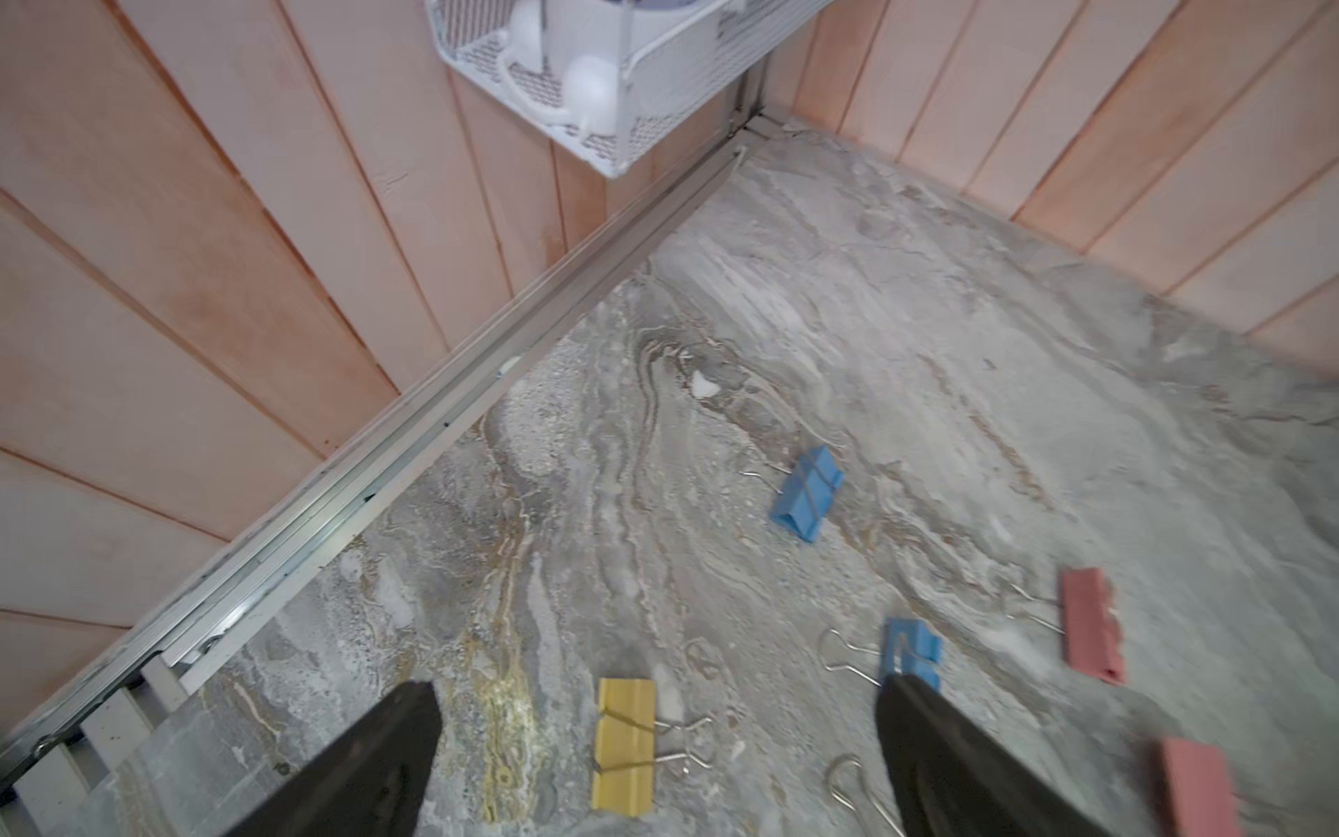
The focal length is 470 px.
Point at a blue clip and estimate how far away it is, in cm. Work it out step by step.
Pixel: (816, 478)
Edges: (791, 530), (828, 449)
Span in pixels = sqrt((828 - 791)**2 + (530 - 449)**2) = 89 px
Actual span ~ 5.2 cm
Distance from the camera = focal length * actual span / span in pixels = 470 * 5.2 / 89 = 27.5 cm
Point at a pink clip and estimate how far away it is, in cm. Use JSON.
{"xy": [1095, 658], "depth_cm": 24.4}
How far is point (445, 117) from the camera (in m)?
0.27
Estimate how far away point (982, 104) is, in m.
0.40
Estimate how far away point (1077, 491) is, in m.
0.30
